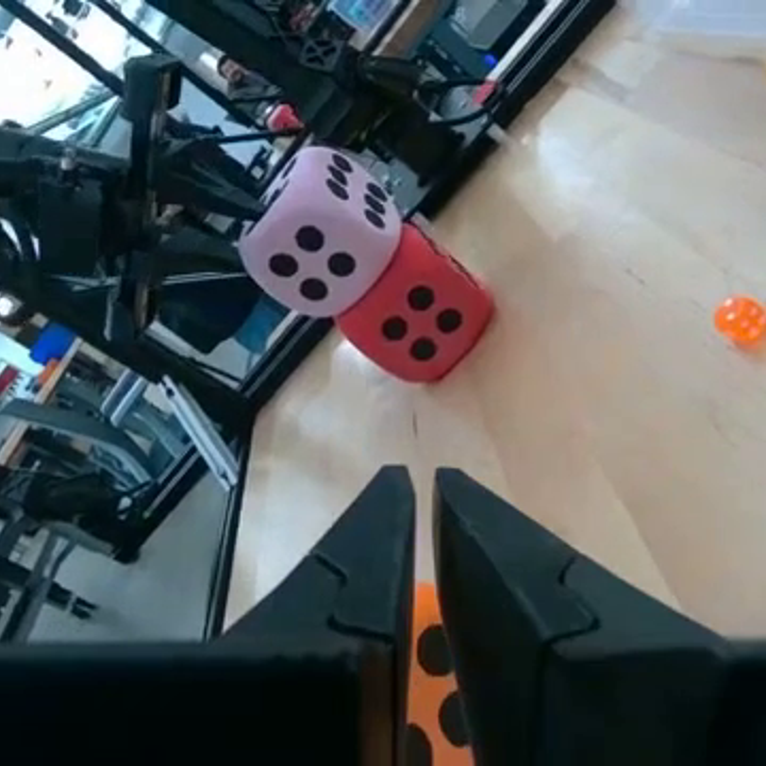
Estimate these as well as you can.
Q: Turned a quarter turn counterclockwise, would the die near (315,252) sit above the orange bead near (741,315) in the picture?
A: no
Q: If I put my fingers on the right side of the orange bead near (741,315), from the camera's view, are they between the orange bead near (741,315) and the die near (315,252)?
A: no
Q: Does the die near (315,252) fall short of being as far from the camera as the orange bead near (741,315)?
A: no
